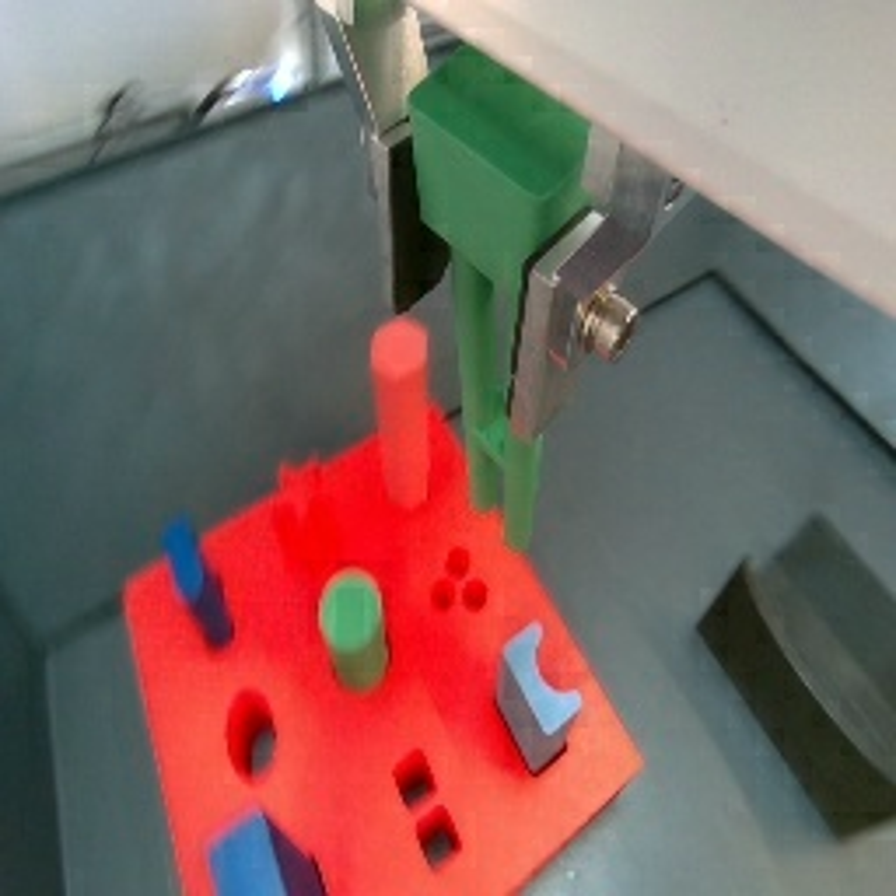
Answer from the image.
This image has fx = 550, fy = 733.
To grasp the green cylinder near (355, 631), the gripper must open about 30 millimeters.
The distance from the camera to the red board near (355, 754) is 301 millimeters.
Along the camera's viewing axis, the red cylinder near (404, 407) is 311 millimeters out.
